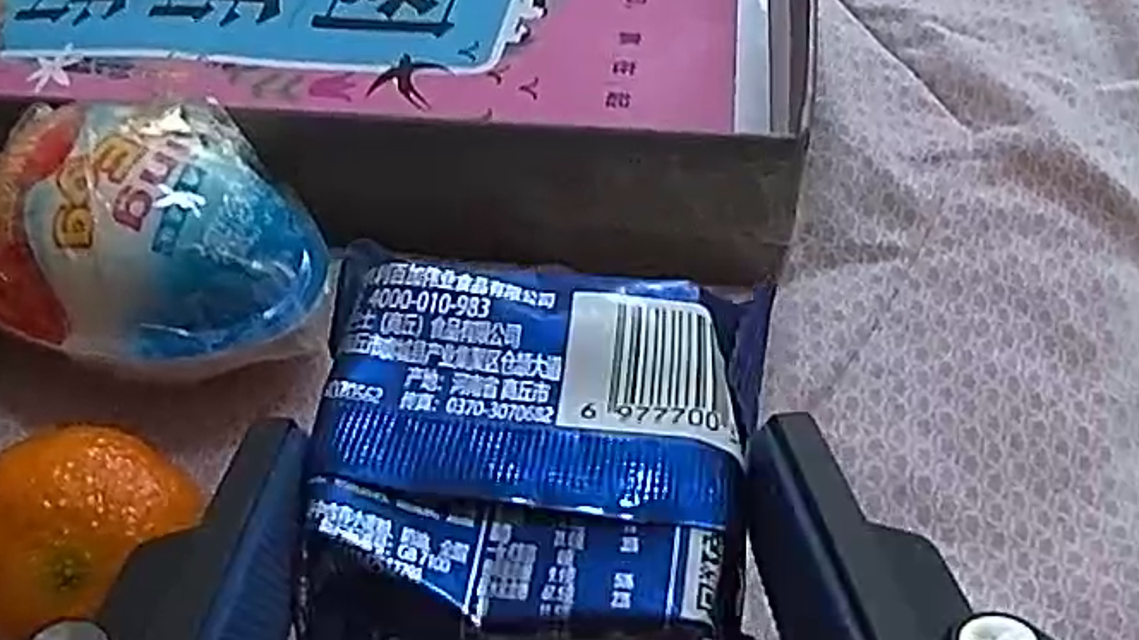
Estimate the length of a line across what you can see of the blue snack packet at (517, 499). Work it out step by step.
Physical span ~ 4.8 cm
Opposite edges: (309, 476), (742, 524)
Apparent span = sqrt((742 - 309)**2 + (524 - 476)**2) = 436 px
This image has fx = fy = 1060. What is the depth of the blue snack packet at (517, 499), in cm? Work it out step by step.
Distance from the camera = focal length * physical span / apparent span = 1060 * 4.8 / 436 = 11.7 cm
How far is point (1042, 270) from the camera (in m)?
0.198
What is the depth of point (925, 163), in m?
0.225
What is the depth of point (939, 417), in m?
0.176
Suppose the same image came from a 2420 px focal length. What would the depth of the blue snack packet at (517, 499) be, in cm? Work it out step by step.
Distance from the camera = focal length * physical span / apparent span = 2420 * 4.8 / 436 = 26.6 cm
